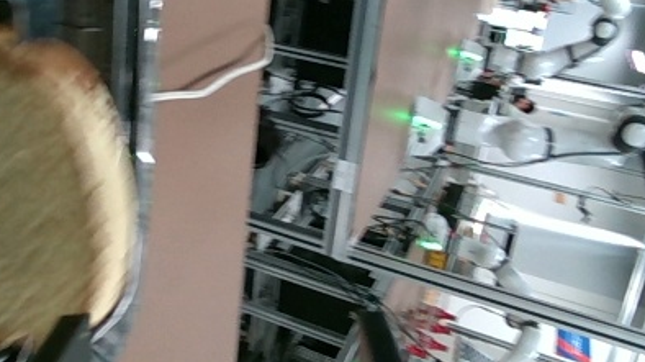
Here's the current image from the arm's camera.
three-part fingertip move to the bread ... 60 millimeters to the left; 31 millimeters up; 32 millimeters forward
